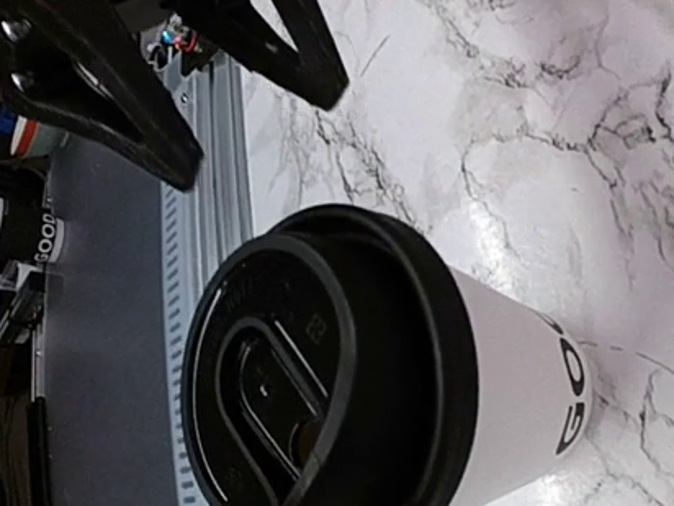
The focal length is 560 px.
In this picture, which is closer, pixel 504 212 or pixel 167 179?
pixel 167 179

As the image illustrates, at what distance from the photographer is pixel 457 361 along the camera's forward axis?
101 mm

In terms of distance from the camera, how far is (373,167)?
0.29 metres

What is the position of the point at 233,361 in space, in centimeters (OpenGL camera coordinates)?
(-2.6, -2.6, -13.5)

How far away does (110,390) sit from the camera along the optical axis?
0.49 meters

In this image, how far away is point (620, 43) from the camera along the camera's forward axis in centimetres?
19.8

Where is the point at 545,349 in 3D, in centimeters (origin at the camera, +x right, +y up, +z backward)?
(5.9, -2.7, -15.1)

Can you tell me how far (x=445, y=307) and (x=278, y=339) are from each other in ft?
0.12

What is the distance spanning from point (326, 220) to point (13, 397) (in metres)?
0.99

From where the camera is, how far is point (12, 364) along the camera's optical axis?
0.94m

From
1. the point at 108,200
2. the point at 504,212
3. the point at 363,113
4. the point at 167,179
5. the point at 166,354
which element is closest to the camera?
the point at 167,179

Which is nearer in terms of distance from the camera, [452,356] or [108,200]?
[452,356]

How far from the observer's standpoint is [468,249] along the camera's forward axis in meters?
0.23

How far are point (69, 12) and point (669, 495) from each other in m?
0.22

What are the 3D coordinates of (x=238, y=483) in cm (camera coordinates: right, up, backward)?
(-2.3, -5.3, -12.2)

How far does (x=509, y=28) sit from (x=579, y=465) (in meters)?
0.19

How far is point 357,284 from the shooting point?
4.21 inches

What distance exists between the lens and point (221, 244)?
0.39 meters

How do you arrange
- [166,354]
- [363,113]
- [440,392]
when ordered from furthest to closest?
[166,354], [363,113], [440,392]

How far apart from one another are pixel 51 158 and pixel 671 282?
3.045ft

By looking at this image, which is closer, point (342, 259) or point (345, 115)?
point (342, 259)

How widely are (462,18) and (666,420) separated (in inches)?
8.11

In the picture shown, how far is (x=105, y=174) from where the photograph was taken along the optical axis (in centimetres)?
61.1
